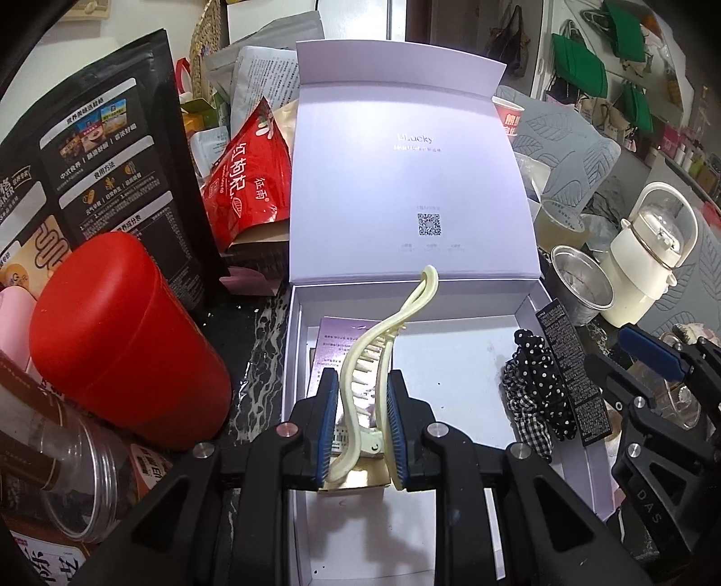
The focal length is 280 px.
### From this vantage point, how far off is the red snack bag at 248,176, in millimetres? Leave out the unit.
215

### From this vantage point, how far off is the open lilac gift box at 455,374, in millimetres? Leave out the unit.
218

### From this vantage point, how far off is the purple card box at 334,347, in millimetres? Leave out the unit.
173

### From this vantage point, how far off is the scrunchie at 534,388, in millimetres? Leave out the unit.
170

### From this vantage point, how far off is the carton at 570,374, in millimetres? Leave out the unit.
154

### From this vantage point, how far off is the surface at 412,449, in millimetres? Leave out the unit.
73

